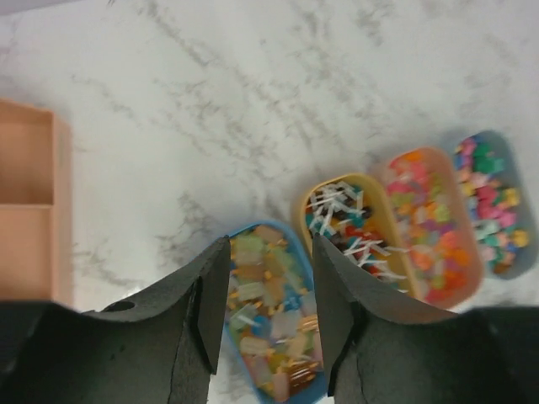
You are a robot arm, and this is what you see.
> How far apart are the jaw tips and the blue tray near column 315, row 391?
265 millimetres, roughly.
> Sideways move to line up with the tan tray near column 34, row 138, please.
I'd say 223 millimetres to the left.
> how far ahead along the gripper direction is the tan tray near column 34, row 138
162 millimetres ahead.
